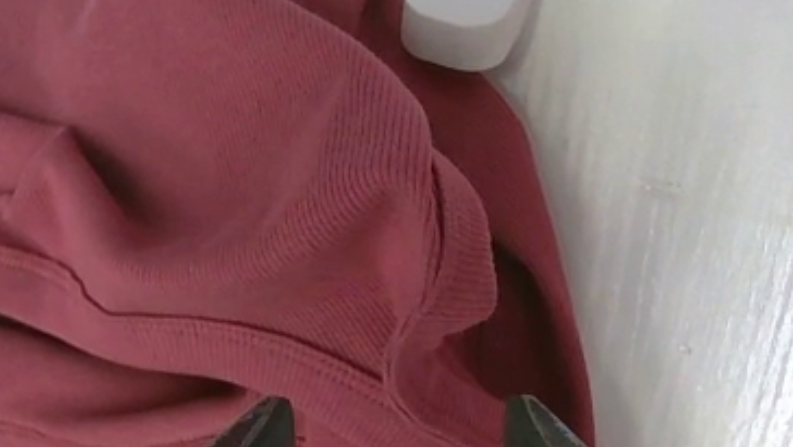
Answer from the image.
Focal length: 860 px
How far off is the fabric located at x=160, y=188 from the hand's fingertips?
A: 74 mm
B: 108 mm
B: 108 mm
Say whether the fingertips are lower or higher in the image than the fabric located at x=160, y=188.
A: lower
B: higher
A: lower
